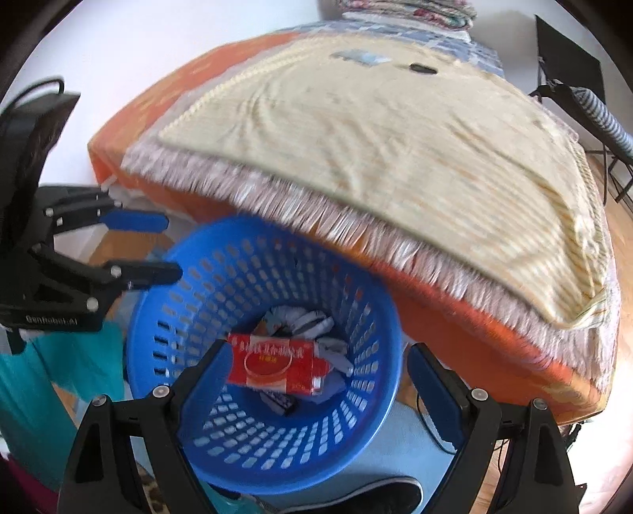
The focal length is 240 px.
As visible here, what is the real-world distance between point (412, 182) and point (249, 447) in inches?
11.32

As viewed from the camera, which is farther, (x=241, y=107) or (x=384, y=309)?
(x=241, y=107)

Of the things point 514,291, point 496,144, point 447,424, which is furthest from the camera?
point 496,144

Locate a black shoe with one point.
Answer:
[356,498]

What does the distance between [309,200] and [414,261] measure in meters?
0.079

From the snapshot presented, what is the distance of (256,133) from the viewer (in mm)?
189

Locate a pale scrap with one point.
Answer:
(360, 57)

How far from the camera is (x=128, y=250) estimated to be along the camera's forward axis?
22.20 inches

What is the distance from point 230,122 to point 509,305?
29.1 cm

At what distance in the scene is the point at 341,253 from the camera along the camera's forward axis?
0.494ft

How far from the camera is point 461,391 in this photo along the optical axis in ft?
0.225

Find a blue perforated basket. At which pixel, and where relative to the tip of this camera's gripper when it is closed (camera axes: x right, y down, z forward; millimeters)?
(166, 316), offset (-171, 10, 102)

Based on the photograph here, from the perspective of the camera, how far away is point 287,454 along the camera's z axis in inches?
7.38

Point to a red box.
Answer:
(276, 362)

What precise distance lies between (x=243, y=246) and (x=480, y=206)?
0.758ft

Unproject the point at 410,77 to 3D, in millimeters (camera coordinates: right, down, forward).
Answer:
(123, -262, 226)

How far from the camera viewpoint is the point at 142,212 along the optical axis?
0.489ft

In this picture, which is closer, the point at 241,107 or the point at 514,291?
the point at 514,291

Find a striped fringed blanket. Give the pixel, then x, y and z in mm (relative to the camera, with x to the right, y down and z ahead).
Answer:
(395, 131), at (66, -124, 175)

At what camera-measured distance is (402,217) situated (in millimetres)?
142

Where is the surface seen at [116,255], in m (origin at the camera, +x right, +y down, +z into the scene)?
(-0.630, -0.061, 0.564)

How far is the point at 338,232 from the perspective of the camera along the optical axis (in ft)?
0.484
